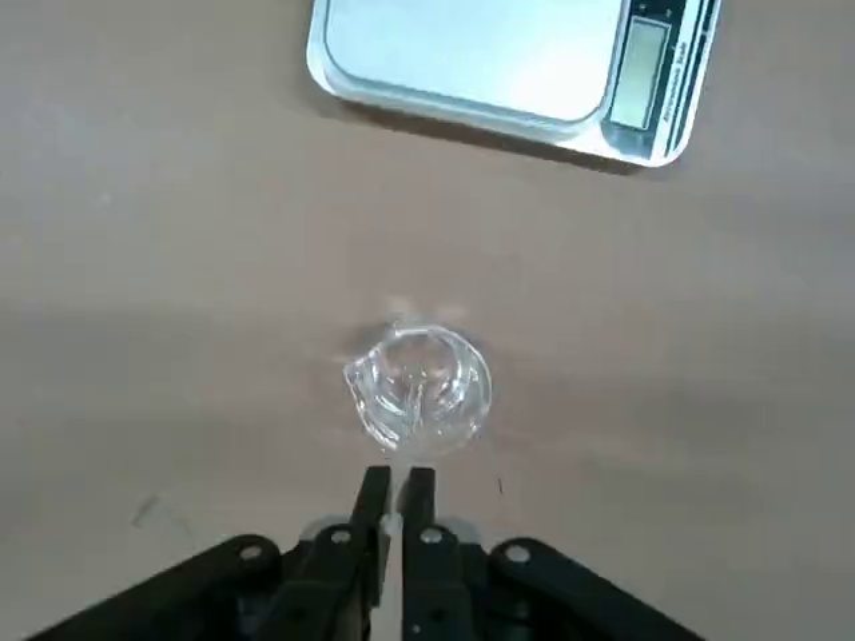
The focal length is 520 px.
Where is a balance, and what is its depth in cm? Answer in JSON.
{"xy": [481, 52], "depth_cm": 24.8}
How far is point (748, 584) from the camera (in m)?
0.33
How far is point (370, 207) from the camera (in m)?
0.28
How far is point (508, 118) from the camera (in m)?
0.25
